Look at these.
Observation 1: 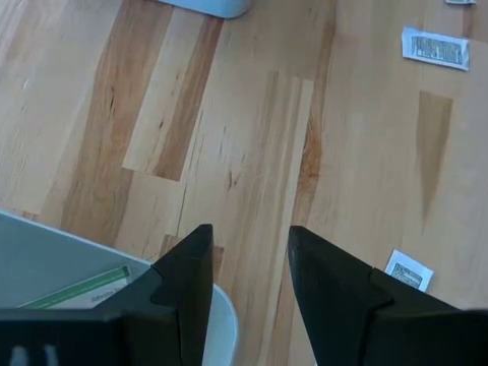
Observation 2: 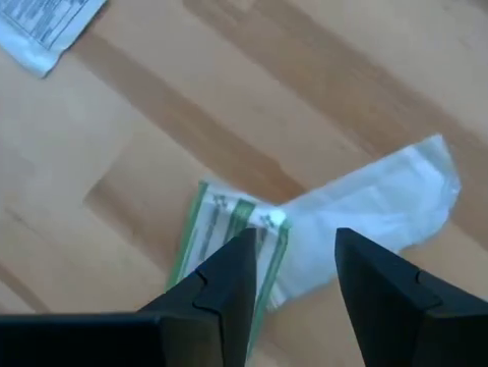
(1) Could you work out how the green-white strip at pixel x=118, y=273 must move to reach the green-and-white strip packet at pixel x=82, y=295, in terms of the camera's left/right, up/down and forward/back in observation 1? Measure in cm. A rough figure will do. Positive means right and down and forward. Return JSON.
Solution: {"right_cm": -2, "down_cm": 1, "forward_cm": 0}
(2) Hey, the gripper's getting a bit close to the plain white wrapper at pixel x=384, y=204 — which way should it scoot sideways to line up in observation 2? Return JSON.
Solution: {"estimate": "right"}
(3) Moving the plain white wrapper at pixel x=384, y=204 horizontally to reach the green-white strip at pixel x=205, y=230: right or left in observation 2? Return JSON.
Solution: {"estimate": "left"}
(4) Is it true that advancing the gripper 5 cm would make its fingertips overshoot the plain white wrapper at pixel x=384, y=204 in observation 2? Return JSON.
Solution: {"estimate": true}
